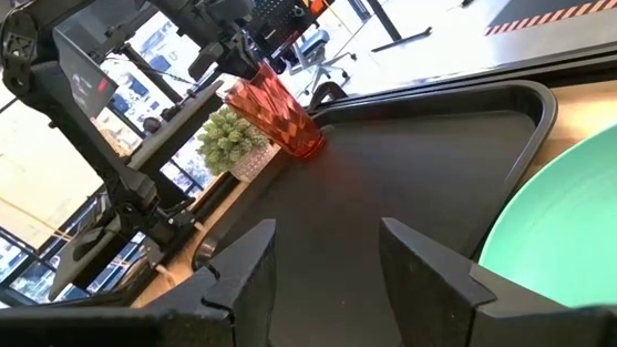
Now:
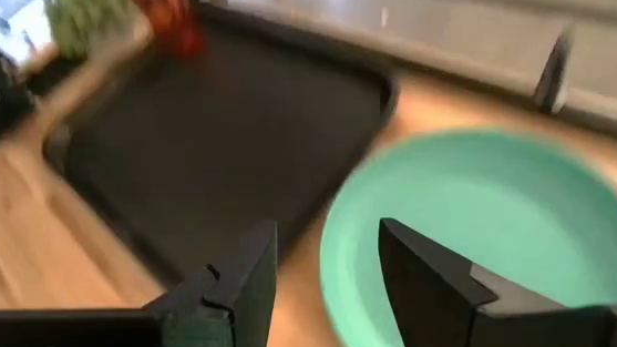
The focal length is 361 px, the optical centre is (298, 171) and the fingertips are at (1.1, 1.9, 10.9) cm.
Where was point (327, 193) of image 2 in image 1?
[474, 244]
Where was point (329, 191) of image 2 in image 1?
[476, 241]
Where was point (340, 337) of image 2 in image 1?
out of view
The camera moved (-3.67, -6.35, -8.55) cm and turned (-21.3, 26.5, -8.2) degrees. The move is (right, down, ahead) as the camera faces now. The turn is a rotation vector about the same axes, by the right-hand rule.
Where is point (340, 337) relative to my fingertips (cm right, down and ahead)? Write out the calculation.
Same point in image 1: out of view, so can't triangulate
Estimated depth ≈ 28.2 cm
Right of the camera = (x - centre x) · depth / focal length = (340 - 298) · 28.2 / 361 = 3.3 cm
Down from the camera = (y - centre y) · depth / focal length = (337 - 171) · 28.2 / 361 = 13.0 cm
From the fingertips = (right, down, depth) - fingertips = (3.3, 13.0, 28.2) - (1.1, 1.9, 10.9) = (2.2, 11.1, 17.3) cm
Between the fingers? no
